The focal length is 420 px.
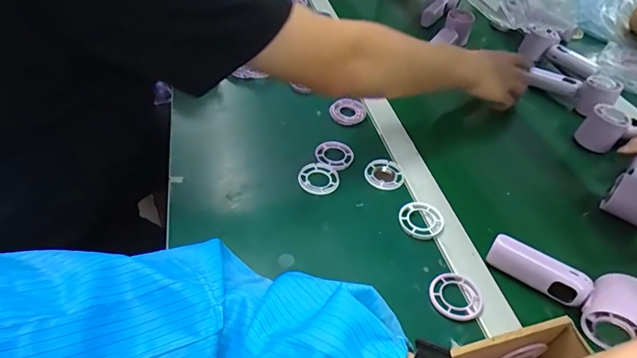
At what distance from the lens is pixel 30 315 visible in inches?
8.47

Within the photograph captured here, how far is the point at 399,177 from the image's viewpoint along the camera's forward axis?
1.866 ft

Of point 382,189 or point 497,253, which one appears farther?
point 382,189

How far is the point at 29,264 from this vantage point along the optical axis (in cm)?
24.8

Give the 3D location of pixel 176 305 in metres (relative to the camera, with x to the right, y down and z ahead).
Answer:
(-0.090, 0.081, 0.265)

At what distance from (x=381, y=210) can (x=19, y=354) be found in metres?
0.39

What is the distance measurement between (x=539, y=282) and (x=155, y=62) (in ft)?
1.53

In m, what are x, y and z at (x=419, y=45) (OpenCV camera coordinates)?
(0.126, -0.167, 0.521)

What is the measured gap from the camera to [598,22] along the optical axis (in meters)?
0.99

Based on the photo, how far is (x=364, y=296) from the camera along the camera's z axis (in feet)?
0.96

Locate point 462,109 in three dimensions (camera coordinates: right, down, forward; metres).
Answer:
(0.277, -0.133, 0.804)

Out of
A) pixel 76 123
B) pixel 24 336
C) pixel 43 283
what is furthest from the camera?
pixel 76 123

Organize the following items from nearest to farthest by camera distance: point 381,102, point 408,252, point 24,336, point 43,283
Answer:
point 24,336 → point 43,283 → point 408,252 → point 381,102

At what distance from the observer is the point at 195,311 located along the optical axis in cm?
26.6

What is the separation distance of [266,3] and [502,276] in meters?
0.39

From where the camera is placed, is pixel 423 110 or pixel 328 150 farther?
pixel 423 110

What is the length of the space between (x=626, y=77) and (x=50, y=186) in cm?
105.0

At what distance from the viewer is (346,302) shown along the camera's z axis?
10.24 inches

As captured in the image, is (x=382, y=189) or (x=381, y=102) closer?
(x=382, y=189)

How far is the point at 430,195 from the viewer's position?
1.764 feet

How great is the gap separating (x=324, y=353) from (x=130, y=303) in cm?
12.3

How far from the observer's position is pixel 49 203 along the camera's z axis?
0.68 meters

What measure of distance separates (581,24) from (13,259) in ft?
3.78
